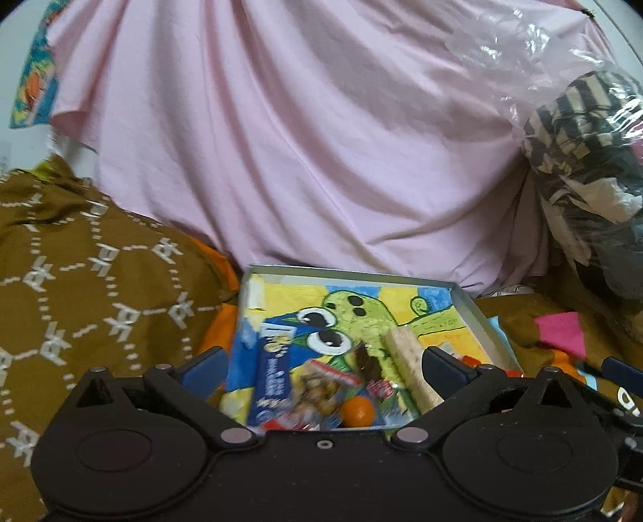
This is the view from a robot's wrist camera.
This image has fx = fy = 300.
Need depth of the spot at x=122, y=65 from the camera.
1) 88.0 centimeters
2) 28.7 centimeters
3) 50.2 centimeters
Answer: 2
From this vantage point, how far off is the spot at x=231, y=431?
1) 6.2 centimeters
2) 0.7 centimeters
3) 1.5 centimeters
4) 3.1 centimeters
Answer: 1
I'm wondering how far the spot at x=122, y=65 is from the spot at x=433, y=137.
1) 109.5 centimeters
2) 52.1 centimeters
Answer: 2
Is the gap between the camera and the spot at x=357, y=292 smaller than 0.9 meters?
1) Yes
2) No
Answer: 1
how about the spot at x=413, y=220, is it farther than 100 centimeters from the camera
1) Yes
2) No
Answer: 2
